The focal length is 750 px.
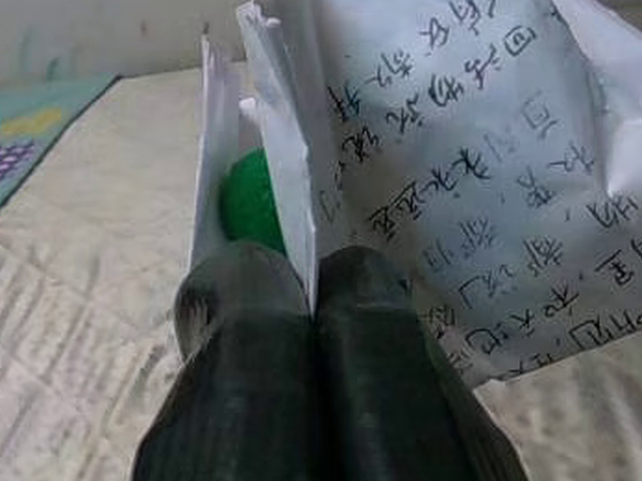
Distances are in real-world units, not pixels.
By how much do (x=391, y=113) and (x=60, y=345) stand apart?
0.59 m

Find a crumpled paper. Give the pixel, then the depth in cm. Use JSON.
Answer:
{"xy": [489, 158], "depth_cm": 11.7}

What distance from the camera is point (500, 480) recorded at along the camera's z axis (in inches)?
2.53

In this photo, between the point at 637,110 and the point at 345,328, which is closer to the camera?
the point at 345,328

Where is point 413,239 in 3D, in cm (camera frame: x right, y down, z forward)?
(1.4, 0.0, 12.3)

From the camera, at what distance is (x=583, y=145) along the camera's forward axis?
0.11 meters

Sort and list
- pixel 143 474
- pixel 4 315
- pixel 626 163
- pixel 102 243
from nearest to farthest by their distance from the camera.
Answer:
pixel 143 474, pixel 626 163, pixel 4 315, pixel 102 243

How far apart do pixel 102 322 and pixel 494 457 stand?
637 millimetres

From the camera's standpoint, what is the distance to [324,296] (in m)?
0.08

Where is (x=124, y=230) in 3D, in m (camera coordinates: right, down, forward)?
(-0.218, -0.010, 0.821)

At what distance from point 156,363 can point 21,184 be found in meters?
0.50

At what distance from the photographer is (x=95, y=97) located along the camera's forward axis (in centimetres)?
126.7

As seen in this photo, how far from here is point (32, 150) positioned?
3.553 feet

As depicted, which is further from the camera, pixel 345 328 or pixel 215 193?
pixel 215 193

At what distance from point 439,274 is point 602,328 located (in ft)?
0.08

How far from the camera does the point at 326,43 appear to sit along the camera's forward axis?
0.12 meters

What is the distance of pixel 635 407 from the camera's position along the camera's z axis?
0.50 m

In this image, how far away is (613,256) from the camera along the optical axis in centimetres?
11.2
